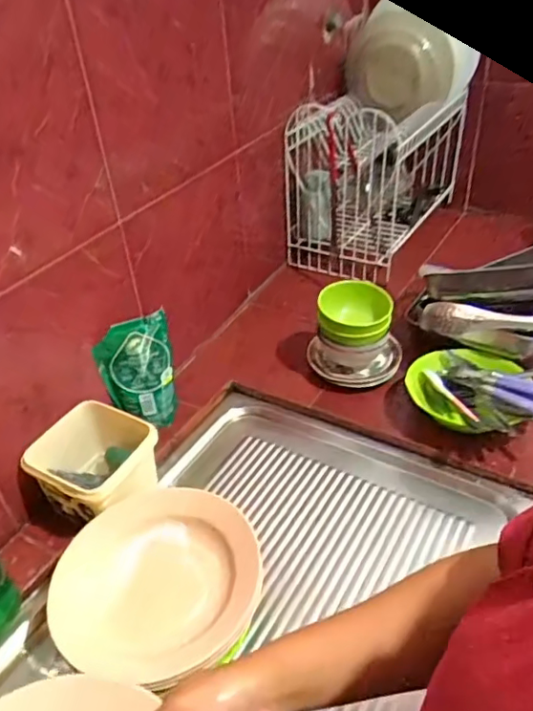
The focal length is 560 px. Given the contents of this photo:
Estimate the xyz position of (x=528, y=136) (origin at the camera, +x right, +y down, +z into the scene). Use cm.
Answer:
(58.6, -49.0, 125.6)

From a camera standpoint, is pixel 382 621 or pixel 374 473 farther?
pixel 374 473

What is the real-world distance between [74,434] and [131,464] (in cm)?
19.5

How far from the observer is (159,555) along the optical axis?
2.064 feet

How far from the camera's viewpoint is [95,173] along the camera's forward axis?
0.683 m

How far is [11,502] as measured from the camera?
0.666 m

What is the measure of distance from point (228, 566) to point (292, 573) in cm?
11.8

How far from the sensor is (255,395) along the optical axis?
0.894m

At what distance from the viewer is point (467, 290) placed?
811 millimetres

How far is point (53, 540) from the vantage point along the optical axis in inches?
27.39

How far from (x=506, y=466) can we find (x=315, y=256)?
57.8 cm

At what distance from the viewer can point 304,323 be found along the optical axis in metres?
1.074

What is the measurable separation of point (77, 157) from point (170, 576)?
1.636 ft

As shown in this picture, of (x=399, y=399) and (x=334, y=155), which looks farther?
(x=334, y=155)

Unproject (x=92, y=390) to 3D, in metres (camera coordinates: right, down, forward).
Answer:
(-0.233, 0.047, 0.752)

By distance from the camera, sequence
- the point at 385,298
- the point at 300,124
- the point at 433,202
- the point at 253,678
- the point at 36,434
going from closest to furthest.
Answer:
the point at 253,678
the point at 36,434
the point at 385,298
the point at 300,124
the point at 433,202

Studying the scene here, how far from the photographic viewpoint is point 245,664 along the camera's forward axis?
0.405m

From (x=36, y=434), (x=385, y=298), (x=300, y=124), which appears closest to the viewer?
(x=36, y=434)

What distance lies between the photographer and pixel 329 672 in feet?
1.328

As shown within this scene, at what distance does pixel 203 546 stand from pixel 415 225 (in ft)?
2.711

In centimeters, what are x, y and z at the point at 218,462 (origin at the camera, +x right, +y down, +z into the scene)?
(-7.2, 15.8, 83.4)

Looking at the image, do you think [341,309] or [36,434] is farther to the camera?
[341,309]

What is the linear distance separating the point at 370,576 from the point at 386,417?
228 mm
